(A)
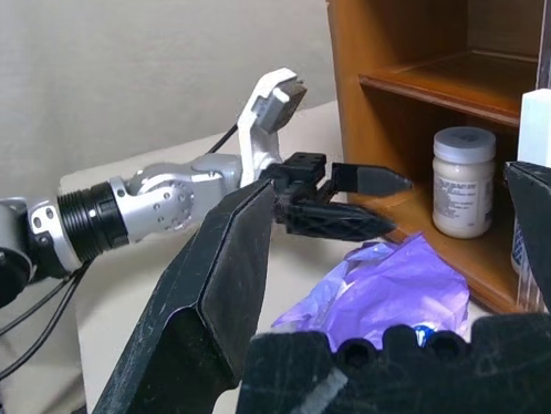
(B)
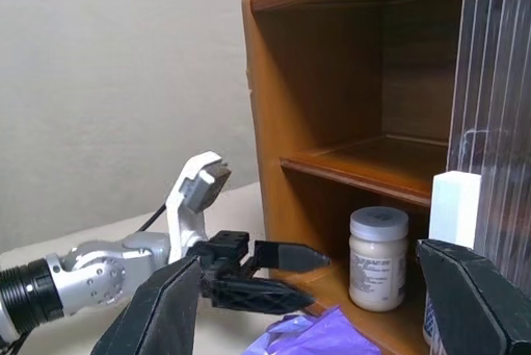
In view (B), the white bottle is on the right.
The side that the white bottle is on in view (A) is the right.
